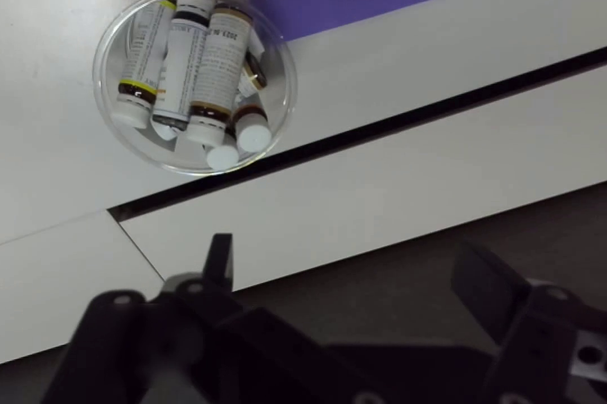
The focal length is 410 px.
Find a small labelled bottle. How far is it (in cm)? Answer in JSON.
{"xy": [146, 52], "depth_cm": 23.4}
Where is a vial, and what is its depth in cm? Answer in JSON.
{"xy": [189, 23], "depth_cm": 22.8}
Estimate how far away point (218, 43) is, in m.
0.232
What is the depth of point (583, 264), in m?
0.433
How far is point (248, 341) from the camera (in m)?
0.087
